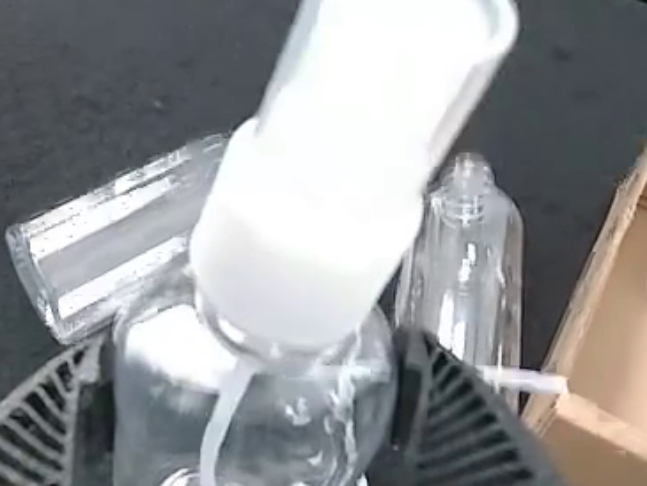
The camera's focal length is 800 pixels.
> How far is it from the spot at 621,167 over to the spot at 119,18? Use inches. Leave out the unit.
8.5
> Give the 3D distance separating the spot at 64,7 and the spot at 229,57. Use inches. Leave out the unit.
3.1
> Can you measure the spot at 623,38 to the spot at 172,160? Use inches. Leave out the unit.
8.4
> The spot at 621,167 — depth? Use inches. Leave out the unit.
13.0
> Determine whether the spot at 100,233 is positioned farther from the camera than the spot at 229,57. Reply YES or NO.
NO.
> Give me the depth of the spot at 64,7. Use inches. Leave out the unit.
13.6
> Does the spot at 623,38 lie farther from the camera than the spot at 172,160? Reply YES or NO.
YES.
